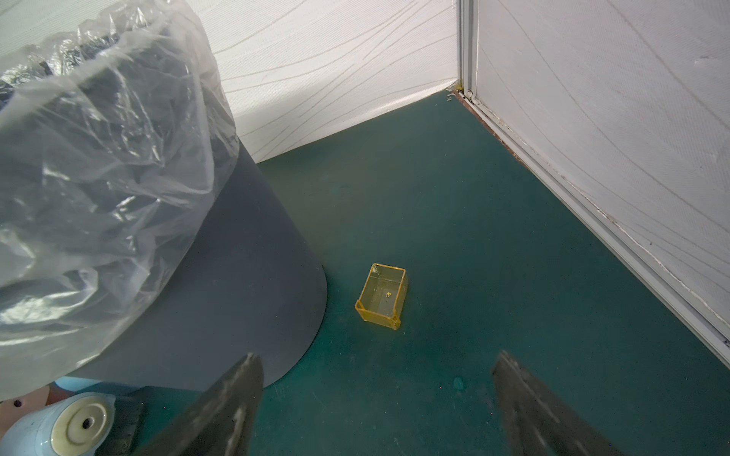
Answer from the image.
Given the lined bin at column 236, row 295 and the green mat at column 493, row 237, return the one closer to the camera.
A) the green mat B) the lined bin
B)
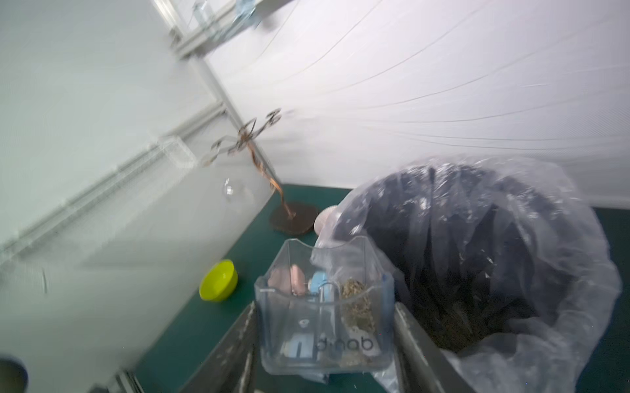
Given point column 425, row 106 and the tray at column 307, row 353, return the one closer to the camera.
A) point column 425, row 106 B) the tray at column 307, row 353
B)
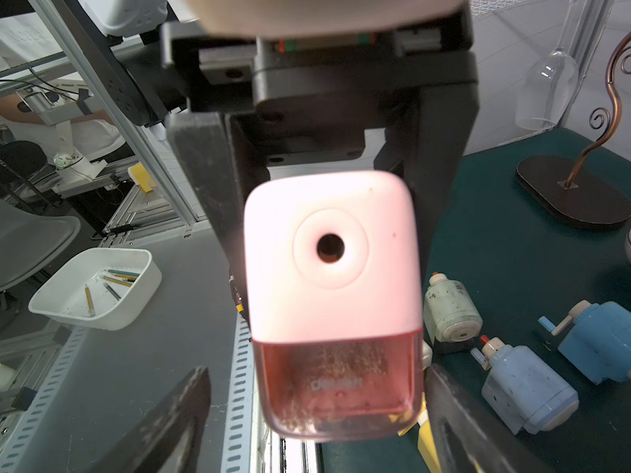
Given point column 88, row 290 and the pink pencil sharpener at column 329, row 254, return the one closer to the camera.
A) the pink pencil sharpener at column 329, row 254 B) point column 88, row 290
A)
